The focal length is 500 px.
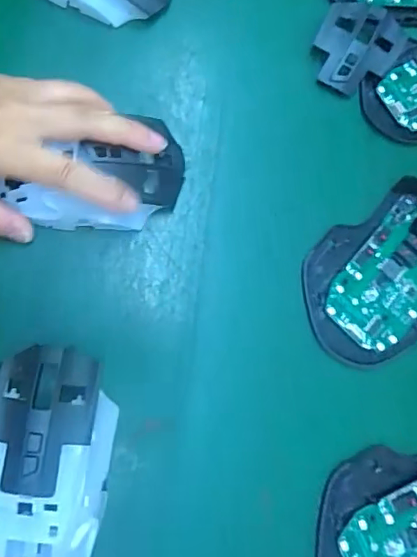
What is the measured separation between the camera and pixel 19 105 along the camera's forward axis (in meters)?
0.237

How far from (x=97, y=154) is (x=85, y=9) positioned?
0.398 ft

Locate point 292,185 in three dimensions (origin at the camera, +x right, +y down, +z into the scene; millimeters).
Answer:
(53, -61, 325)

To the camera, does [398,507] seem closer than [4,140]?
No

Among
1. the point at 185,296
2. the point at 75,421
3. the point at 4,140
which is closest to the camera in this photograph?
the point at 4,140

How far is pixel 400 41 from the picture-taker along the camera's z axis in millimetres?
331

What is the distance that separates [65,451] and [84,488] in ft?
0.064

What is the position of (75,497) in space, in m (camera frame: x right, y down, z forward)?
(-0.064, 0.097, 0.261)

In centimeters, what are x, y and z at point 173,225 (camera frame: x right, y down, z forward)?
(-2.2, -3.4, 30.9)

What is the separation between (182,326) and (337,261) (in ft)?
0.327

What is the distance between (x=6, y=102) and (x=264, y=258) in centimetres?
17.4

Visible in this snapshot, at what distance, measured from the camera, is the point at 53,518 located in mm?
258

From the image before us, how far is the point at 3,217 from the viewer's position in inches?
10.61

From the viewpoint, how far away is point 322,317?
31.5 cm

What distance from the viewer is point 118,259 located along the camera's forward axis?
0.302 m

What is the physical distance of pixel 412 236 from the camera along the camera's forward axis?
321mm

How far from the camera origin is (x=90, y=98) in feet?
0.869

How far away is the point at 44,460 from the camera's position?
0.254 m

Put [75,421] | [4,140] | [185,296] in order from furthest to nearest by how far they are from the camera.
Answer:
[185,296]
[75,421]
[4,140]

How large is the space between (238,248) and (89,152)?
107 mm

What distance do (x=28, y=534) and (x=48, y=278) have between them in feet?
0.406

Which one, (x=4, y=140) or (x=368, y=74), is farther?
(x=368, y=74)
